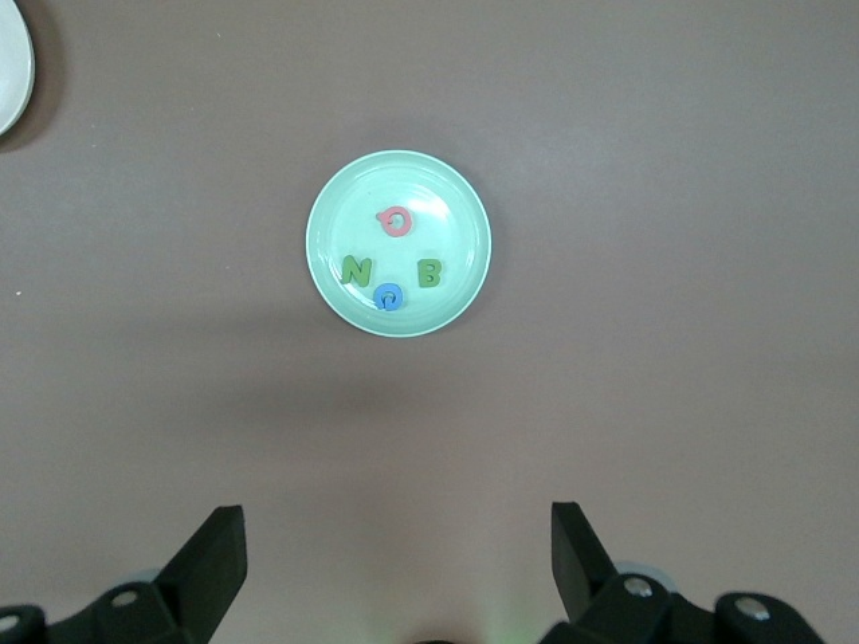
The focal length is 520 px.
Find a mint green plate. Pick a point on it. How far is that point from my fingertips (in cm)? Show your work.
Where the fingertips would meet: pixel (398, 513), depth ≈ 16.4 cm
Mint green plate: pixel (397, 227), depth ≈ 57.2 cm
Forward = object depth − fingertip depth = 57.2 − 16.4 = 40.8 cm
Right of the fingertips ≈ -2.7 cm
Down from the fingertips ≈ -16.6 cm
Distance = √(forward² + right² + down²) = √(40.8² + (-2.7)² + (-16.6)²) = 44.1 cm
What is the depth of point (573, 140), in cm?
55.5
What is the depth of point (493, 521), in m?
0.639
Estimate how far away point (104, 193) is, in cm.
57.6
